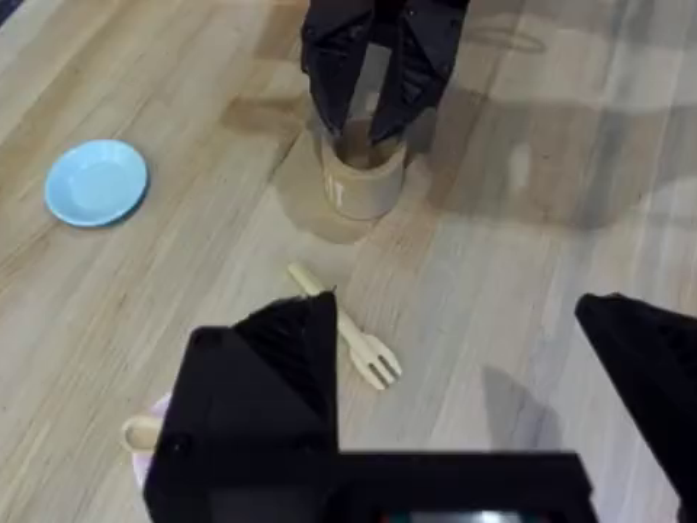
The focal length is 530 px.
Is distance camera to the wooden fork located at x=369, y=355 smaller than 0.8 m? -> yes
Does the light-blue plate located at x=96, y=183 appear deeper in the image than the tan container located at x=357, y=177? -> yes
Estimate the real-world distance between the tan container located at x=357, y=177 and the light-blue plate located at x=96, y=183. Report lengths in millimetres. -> ~216 mm
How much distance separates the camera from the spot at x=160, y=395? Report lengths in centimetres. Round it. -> ~35 cm
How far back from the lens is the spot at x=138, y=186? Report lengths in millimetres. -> ~412 mm
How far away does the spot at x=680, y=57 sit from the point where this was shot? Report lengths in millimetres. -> ~478 mm
